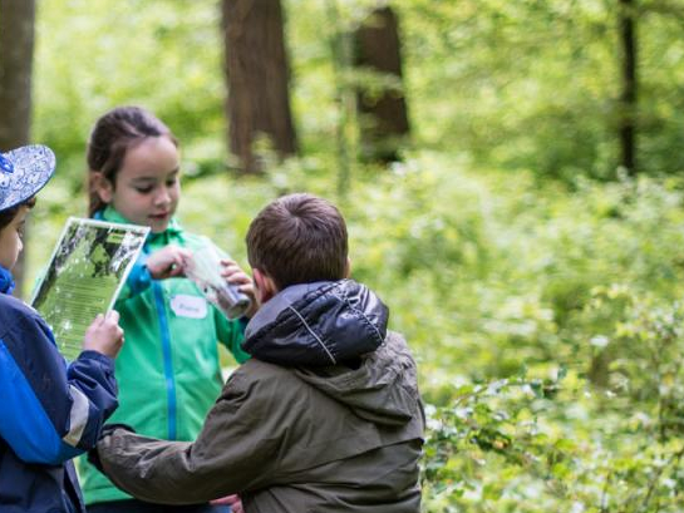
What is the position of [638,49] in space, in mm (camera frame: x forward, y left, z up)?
(17733, -3358, 2376)

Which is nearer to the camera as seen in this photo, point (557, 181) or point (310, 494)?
point (310, 494)

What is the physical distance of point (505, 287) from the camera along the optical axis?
11.4 meters

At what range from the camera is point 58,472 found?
3.64m

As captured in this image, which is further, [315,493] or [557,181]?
[557,181]

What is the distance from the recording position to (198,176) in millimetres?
17820

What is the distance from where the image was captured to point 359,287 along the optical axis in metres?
3.87

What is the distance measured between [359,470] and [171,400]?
33.7 inches

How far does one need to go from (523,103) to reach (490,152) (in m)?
1.19

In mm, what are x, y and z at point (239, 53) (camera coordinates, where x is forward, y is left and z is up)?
(14135, 999, 1951)

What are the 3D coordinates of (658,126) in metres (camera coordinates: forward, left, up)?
(17.42, -3.53, 1.46)

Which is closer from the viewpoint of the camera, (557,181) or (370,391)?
(370,391)

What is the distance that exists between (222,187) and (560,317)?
3.40m

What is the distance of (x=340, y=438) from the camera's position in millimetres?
3651

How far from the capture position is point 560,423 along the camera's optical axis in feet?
25.3

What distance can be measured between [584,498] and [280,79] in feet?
27.3

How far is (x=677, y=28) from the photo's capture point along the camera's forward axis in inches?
688

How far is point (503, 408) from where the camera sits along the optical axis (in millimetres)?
6180

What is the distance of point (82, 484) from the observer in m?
4.30

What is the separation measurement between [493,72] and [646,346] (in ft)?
33.5

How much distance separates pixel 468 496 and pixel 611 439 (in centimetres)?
284
